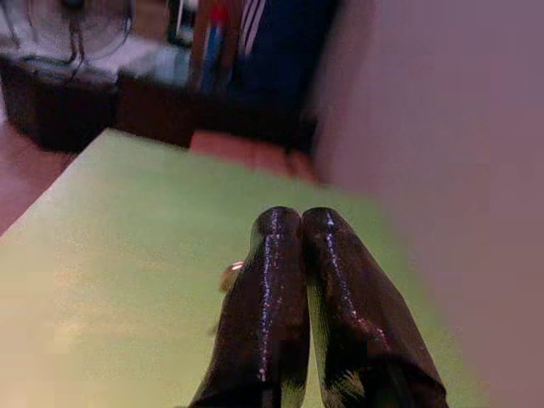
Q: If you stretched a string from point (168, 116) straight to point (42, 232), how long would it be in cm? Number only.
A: 59.2
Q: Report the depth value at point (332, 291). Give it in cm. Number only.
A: 6.5
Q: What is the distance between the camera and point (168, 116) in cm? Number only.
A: 85.8
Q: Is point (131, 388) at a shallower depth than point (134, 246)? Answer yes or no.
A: Yes.
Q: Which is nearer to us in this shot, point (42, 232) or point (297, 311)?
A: point (297, 311)
